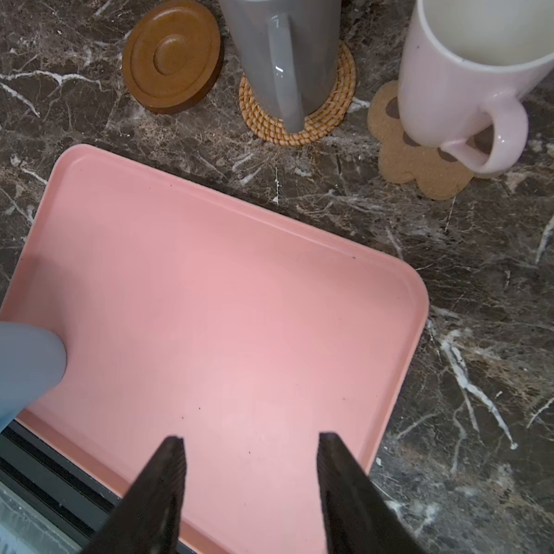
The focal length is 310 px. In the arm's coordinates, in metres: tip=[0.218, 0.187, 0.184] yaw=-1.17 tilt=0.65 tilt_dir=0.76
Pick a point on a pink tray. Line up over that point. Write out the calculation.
Pink tray: pixel (238, 328)
Where the gripper would land: (302, 367)
Error right in the image: about -0.055 m
Error up in the image: about 0.030 m
Image right, in the arm's axes = (cos(yaw), sin(yaw)) = (cos(-1.17), sin(-1.17)) = (0.390, -0.921)
Image up, in the arm's axes = (-sin(yaw), cos(yaw)) = (0.921, 0.390)
Move = error right * image right + error up * image up = -0.055 * (0.390, -0.921) + 0.030 * (0.921, 0.390) = (0.006, 0.062) m
New position = tip + move = (0.218, 0.187) + (0.006, 0.062) = (0.224, 0.249) m
Distance to move = sqrt(0.006^2 + 0.062^2) = 0.062 m
Lined up already (within 0.02 m)? 0.062 >= 0.02, so no
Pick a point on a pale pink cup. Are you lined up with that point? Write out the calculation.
Pale pink cup: pixel (472, 83)
Where the gripper would land: (302, 367)
Error right in the image: about 0.099 m
Error up in the image: about 0.149 m
Image right, in the arm's axes = (cos(yaw), sin(yaw)) = (cos(-1.17), sin(-1.17)) = (0.390, -0.921)
Image up, in the arm's axes = (-sin(yaw), cos(yaw)) = (0.921, 0.390)
Move = error right * image right + error up * image up = 0.099 * (0.390, -0.921) + 0.149 * (0.921, 0.390) = (0.176, -0.033) m
New position = tip + move = (0.218, 0.187) + (0.176, -0.033) = (0.394, 0.154) m
Distance to move = sqrt(0.176^2 + (-0.033)^2) = 0.179 m
Lined up (within 0.02 m)? 0.179 >= 0.02, so no
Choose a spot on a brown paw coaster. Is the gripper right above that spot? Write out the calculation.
Brown paw coaster: pixel (407, 162)
Where the gripper would land: (302, 367)
Error right in the image: about 0.089 m
Error up in the image: about 0.154 m
Image right, in the arm's axes = (cos(yaw), sin(yaw)) = (cos(-1.17), sin(-1.17)) = (0.390, -0.921)
Image up, in the arm's axes = (-sin(yaw), cos(yaw)) = (0.921, 0.390)
Move = error right * image right + error up * image up = 0.089 * (0.390, -0.921) + 0.154 * (0.921, 0.390) = (0.177, -0.022) m
New position = tip + move = (0.218, 0.187) + (0.177, -0.022) = (0.395, 0.165) m
Distance to move = sqrt(0.177^2 + (-0.022)^2) = 0.178 m
Lined up (within 0.02 m)? 0.178 >= 0.02, so no
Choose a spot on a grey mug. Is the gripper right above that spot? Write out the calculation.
Grey mug: pixel (284, 33)
Where the gripper would land: (302, 367)
Error right in the image: about 0.004 m
Error up in the image: about 0.189 m
Image right, in the arm's axes = (cos(yaw), sin(yaw)) = (cos(-1.17), sin(-1.17)) = (0.390, -0.921)
Image up, in the arm's axes = (-sin(yaw), cos(yaw)) = (0.921, 0.390)
Move = error right * image right + error up * image up = 0.004 * (0.390, -0.921) + 0.189 * (0.921, 0.390) = (0.176, 0.070) m
New position = tip + move = (0.218, 0.187) + (0.176, 0.070) = (0.394, 0.257) m
Distance to move = sqrt(0.176^2 + 0.070^2) = 0.189 m
Lined up (within 0.02 m)? 0.189 >= 0.02, so no
